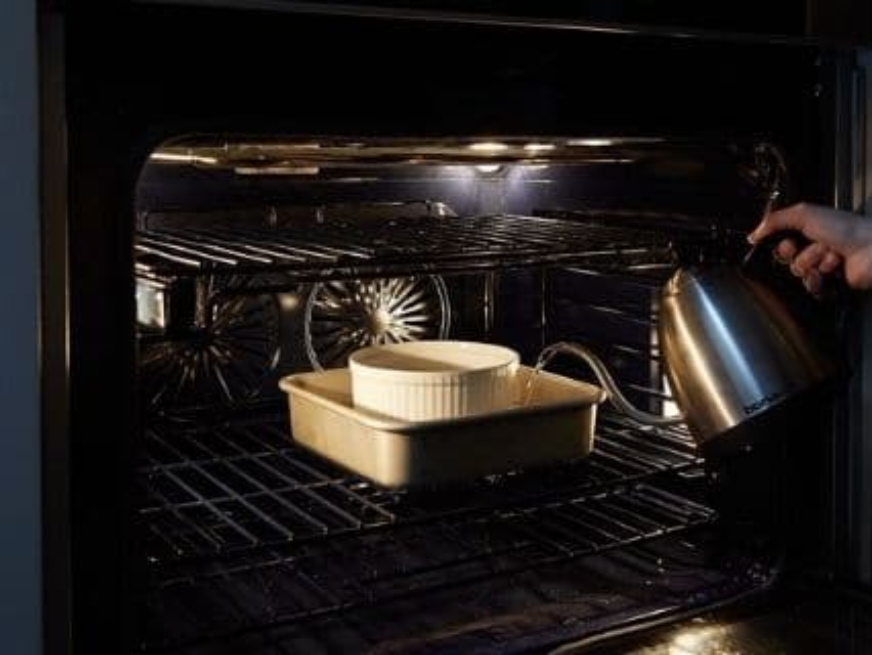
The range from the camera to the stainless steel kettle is 1.89 m.
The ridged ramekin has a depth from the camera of 1.98 m.
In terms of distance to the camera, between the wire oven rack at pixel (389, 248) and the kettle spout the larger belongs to the kettle spout.
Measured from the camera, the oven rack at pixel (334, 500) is 2.07 m away.
